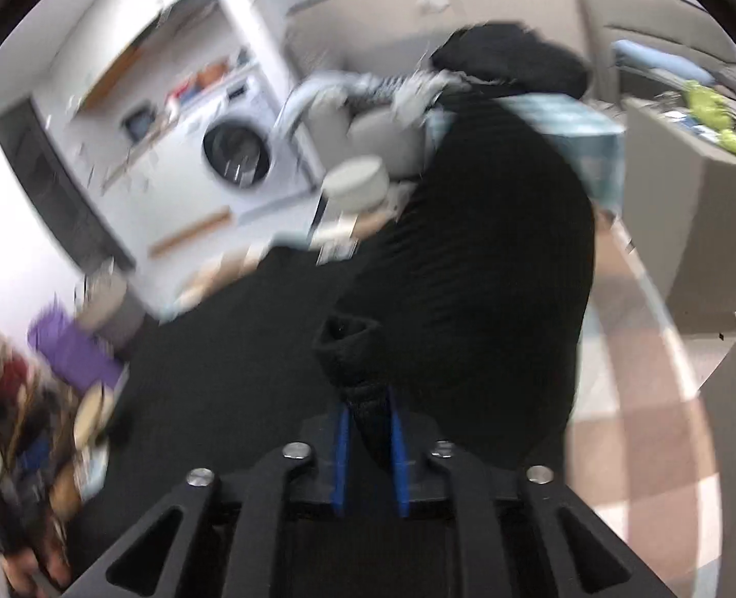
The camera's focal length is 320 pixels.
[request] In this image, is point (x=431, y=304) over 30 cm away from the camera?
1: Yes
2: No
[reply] 2: No
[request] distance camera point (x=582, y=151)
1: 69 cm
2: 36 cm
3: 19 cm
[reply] 1: 69 cm
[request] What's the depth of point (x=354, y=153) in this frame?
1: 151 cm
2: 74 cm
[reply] 1: 151 cm
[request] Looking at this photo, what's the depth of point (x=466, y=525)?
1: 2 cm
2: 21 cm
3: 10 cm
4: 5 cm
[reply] 4: 5 cm
